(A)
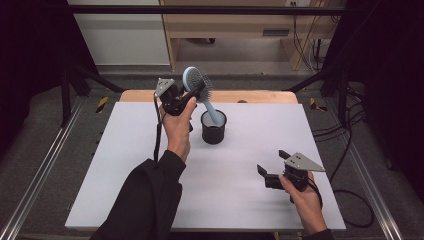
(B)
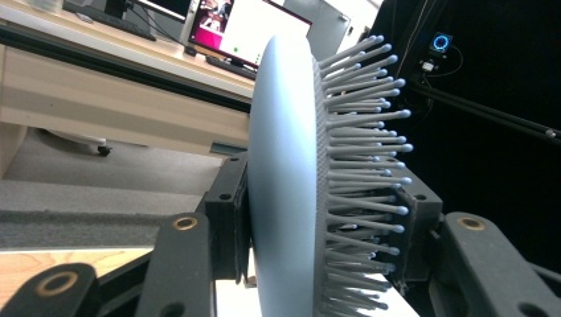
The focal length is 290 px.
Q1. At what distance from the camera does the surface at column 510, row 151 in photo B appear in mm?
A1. It's roughly 1005mm from the lens.

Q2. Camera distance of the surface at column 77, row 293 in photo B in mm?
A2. I'd say 52mm.

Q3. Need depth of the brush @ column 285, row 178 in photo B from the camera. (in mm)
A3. The depth is 74mm.

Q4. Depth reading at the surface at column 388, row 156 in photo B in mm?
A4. The surface at column 388, row 156 in photo B sits about 92mm away.

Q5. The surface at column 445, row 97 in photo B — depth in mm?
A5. 1179mm or so.

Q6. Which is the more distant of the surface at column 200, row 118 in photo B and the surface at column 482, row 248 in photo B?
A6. The surface at column 200, row 118 in photo B, it's more distant.

